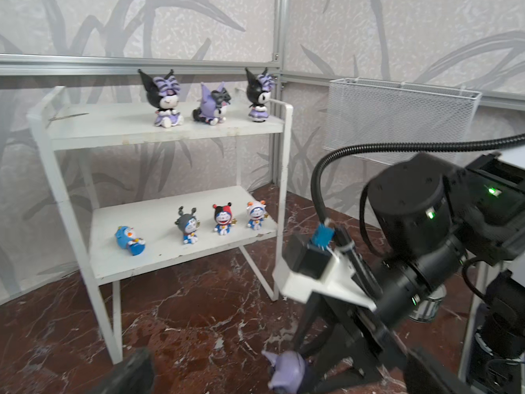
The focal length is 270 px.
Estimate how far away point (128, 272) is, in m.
0.362
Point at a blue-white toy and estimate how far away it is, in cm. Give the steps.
Pixel: (132, 244)
Edge pixels: (117, 229), (141, 252)
Apparent size = √((141 − 117)² + (252 − 229)²) = 33 px
Actual size ≈ 4.8 cm
Distance = focal length × actual size ÷ apparent size = 270 × 4.8 ÷ 33 = 39.3 cm
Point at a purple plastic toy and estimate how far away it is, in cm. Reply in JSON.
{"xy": [261, 86], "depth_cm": 36.0}
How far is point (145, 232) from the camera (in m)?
0.440
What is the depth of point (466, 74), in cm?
62.7
